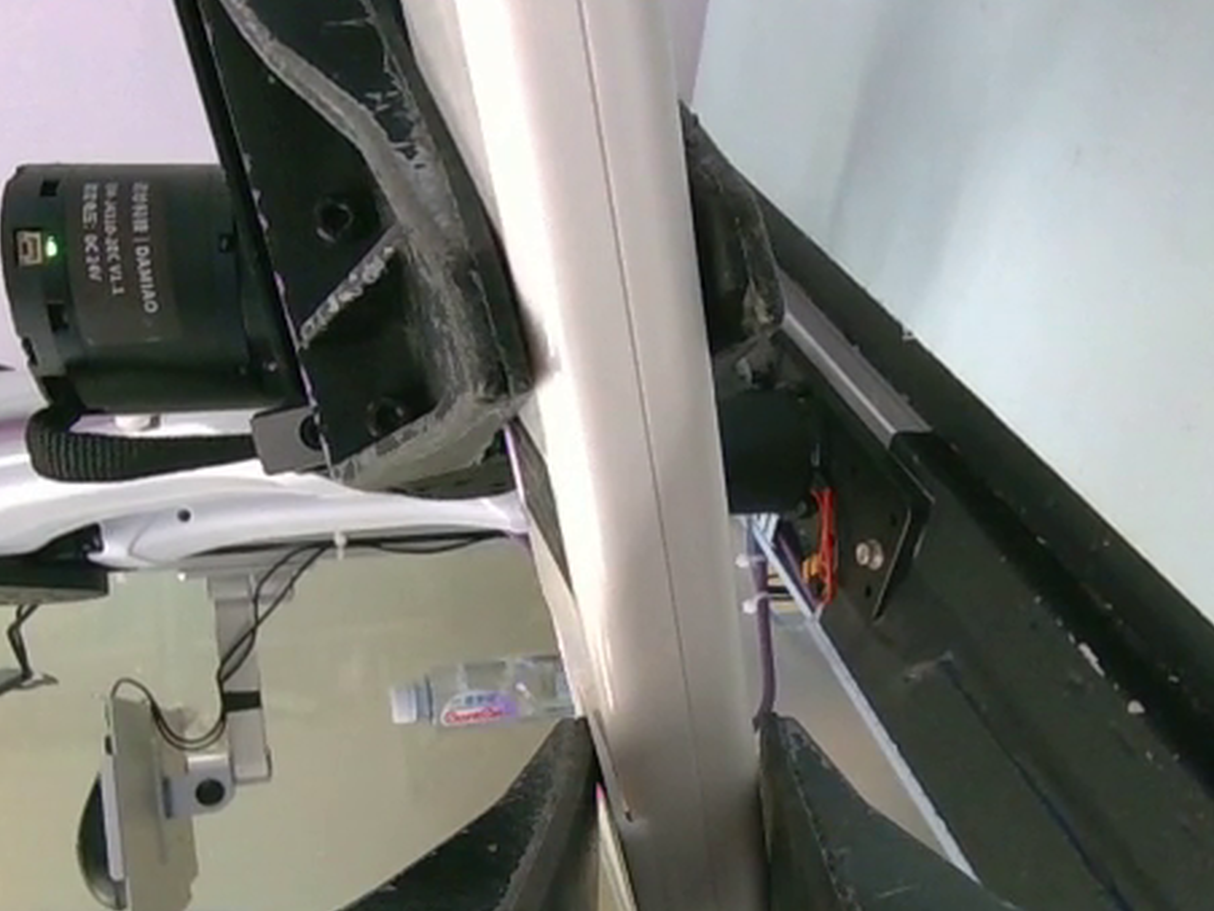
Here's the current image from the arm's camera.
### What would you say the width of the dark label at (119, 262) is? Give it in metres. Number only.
0.020

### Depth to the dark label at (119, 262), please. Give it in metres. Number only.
0.221

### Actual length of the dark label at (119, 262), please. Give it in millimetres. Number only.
35

